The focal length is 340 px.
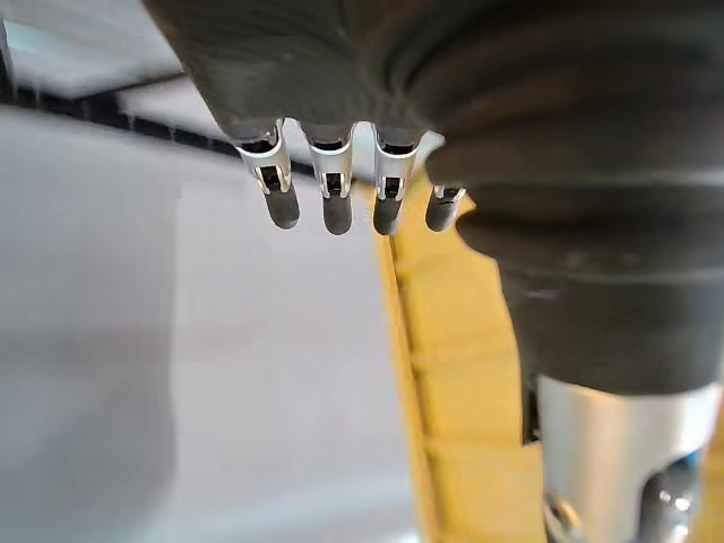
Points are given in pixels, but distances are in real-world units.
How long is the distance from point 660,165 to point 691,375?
0.032 meters

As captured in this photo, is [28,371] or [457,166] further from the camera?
[28,371]

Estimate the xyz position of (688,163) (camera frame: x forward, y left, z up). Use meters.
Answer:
(0.044, -0.041, 0.015)

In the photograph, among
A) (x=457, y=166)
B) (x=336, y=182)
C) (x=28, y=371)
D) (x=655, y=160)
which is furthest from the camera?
(x=28, y=371)

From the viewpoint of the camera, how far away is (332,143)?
0.143m

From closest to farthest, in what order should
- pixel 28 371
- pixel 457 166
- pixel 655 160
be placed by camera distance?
pixel 655 160, pixel 457 166, pixel 28 371

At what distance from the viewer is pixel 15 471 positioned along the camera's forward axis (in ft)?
1.744

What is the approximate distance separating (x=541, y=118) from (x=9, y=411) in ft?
2.677

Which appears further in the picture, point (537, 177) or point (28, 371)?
point (28, 371)

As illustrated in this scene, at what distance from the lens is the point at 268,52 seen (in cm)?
6.8

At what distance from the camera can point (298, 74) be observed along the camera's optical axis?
73 millimetres

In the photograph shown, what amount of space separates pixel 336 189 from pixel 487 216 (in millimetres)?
121

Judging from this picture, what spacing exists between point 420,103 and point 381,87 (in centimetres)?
1.0

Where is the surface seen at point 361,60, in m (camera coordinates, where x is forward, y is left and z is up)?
(0.064, 0.002, 0.042)

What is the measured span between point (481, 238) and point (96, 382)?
77.7 cm

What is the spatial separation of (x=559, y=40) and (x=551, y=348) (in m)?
0.048

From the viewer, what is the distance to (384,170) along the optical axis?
152 millimetres

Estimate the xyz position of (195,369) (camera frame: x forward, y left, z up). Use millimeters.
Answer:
(708, 363, -179)

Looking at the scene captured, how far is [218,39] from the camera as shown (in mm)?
64

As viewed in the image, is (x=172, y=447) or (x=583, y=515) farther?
(x=172, y=447)

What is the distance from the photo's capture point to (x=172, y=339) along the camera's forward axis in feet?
2.298

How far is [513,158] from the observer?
0.178 feet

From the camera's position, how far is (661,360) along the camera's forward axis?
0.172 feet
